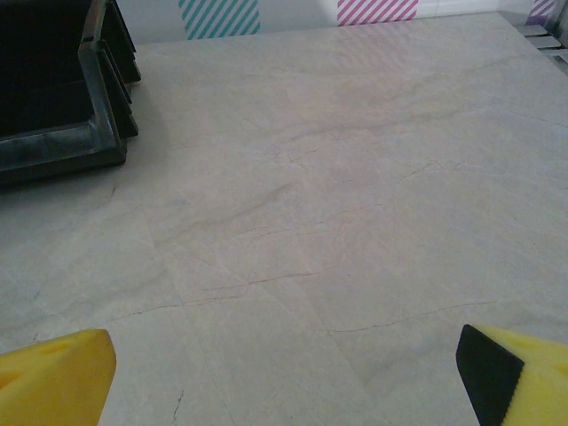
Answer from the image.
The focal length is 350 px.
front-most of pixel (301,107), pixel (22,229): pixel (22,229)
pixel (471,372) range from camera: 0.088 m
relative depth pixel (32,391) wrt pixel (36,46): -0.248 m
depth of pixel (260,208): 0.223 m
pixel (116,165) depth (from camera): 0.260 m
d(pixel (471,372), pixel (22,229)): 0.261 m
